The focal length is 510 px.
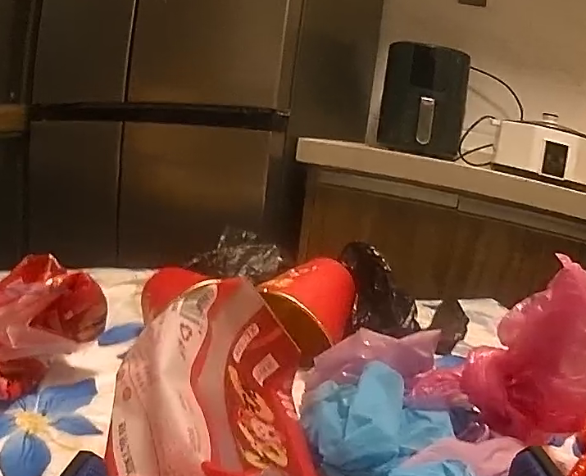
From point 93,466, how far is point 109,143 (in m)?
1.095

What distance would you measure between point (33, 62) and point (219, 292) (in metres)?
1.256

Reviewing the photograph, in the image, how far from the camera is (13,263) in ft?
4.291

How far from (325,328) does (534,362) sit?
0.147 m

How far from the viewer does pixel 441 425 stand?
253mm

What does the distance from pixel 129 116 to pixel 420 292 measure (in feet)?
2.401

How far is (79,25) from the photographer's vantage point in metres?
1.081

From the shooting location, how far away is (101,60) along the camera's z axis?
1.067 m

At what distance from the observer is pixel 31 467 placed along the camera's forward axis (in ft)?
0.664

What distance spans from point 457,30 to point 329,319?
1.364m

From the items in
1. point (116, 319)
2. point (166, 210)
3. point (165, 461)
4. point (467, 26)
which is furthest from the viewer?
point (467, 26)

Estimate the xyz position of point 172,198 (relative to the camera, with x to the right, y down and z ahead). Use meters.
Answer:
(-0.252, -0.087, 1.047)

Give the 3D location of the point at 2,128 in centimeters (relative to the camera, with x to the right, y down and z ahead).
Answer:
(-76.5, -31.9, 117.0)

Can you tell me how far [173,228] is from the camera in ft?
3.470

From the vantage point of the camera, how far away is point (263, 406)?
24.2cm

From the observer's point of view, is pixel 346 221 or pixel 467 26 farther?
pixel 467 26

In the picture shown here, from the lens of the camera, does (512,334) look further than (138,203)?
No

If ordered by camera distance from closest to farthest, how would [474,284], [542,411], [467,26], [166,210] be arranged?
1. [542,411]
2. [474,284]
3. [166,210]
4. [467,26]

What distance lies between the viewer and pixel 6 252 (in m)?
1.286

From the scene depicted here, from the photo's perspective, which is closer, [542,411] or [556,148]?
[542,411]

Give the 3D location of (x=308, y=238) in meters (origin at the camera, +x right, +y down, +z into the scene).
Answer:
(0.034, 0.000, 1.103)

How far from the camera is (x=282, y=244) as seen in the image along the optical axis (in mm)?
1074

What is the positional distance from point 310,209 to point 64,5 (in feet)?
2.673
